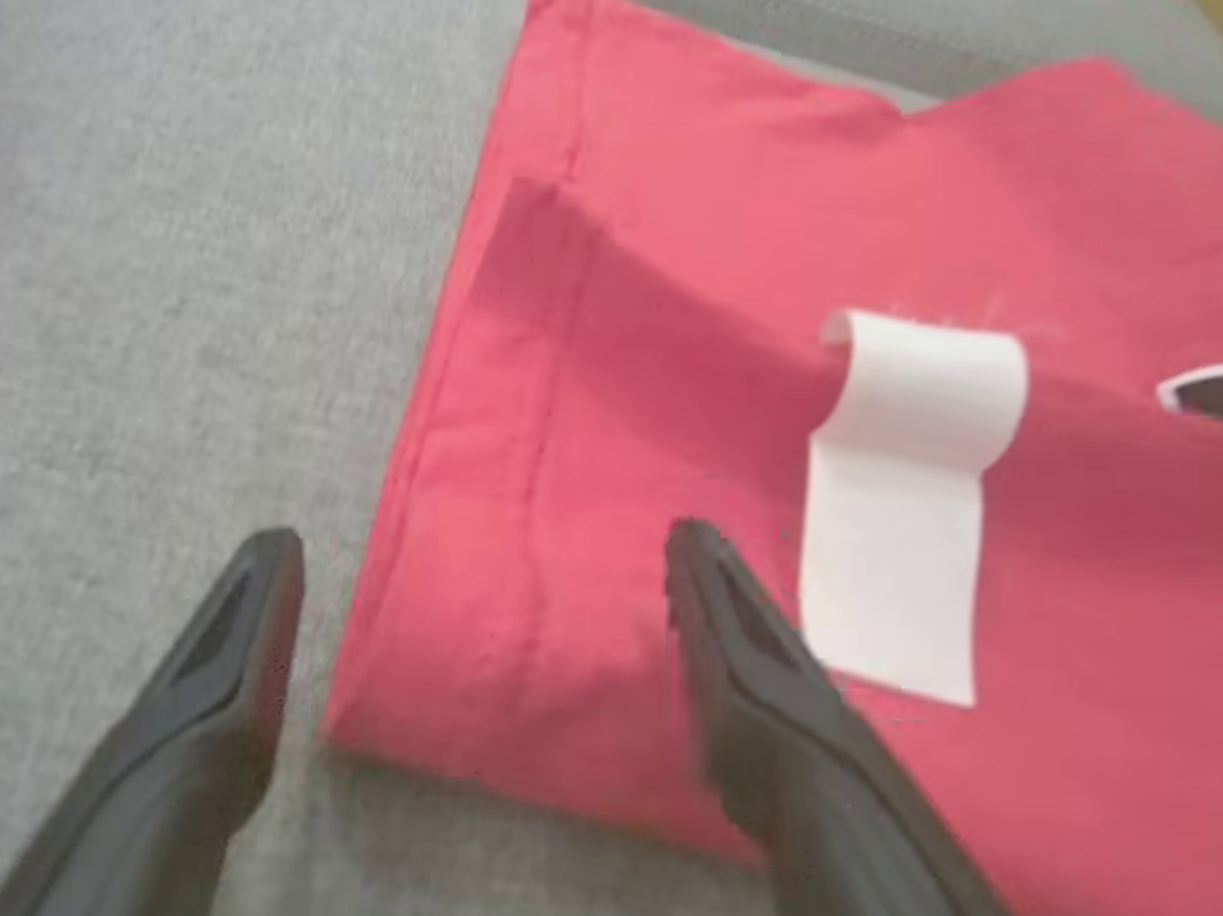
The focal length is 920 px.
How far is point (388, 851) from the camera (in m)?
0.10
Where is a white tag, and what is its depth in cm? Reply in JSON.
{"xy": [919, 429], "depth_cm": 12.8}
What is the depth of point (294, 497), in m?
0.13
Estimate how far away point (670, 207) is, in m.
0.20
